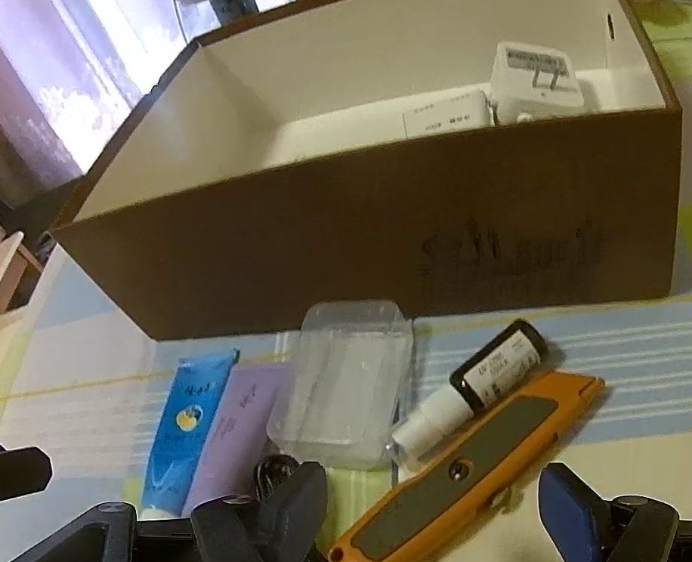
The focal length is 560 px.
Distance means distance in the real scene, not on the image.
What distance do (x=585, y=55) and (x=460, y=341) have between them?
0.906 feet

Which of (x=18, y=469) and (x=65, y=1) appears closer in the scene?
(x=18, y=469)

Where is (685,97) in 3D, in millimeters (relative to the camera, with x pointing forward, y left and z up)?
(356, -248, 147)

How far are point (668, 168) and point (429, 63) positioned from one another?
0.939ft

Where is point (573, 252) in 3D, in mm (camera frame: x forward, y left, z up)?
(251, -106, 15)

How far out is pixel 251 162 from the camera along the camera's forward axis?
0.502 meters

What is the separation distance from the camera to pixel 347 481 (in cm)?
27.0

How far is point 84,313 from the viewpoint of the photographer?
45.6cm

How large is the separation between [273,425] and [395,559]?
3.75 inches

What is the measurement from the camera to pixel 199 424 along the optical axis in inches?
12.52

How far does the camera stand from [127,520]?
8.2cm

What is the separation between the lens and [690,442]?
0.210m

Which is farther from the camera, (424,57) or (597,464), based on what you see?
(424,57)

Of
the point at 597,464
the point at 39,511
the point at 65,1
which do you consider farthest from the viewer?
the point at 65,1

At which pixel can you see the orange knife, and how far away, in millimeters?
[473,470], 229 millimeters

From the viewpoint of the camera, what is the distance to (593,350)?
26.1cm

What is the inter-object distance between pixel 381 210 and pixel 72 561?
0.205m

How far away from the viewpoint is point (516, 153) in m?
0.215
